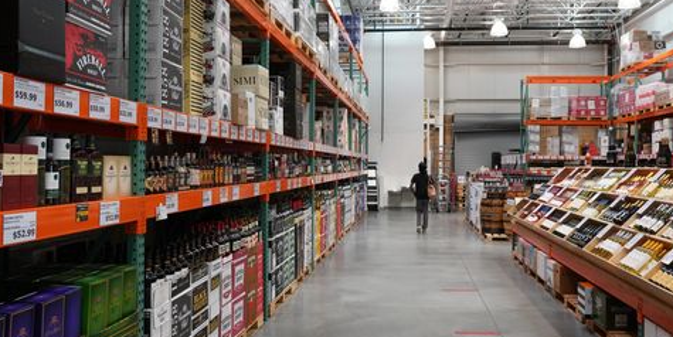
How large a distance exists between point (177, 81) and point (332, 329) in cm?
309

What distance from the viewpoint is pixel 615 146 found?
37.6ft

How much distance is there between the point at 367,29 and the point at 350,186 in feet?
29.2

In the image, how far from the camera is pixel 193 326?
12.9 feet

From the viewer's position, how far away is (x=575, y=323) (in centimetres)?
597

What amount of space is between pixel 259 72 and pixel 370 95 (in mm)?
16287

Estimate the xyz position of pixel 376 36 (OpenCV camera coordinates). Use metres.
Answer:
(1.42, -4.73, 21.52)

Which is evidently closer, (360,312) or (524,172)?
(360,312)

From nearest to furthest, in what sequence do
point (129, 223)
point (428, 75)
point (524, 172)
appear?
point (129, 223), point (524, 172), point (428, 75)

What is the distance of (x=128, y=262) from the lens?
3.21 metres

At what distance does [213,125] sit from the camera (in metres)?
4.14

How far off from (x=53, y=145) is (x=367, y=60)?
19.4 m

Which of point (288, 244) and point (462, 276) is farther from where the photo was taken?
point (462, 276)

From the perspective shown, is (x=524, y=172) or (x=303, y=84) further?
(x=524, y=172)

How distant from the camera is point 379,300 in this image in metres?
7.03

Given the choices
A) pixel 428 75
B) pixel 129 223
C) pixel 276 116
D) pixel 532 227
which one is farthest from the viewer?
pixel 428 75

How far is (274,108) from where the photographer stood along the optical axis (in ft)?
20.2

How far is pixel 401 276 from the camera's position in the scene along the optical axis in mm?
8582

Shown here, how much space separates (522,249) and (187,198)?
6454 millimetres

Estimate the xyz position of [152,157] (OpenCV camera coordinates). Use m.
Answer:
(-1.06, -0.06, 3.56)

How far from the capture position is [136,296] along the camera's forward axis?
3.13 m

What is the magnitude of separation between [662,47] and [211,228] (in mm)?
11787

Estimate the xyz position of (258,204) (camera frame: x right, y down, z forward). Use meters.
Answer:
(-0.87, 0.40, 6.88)
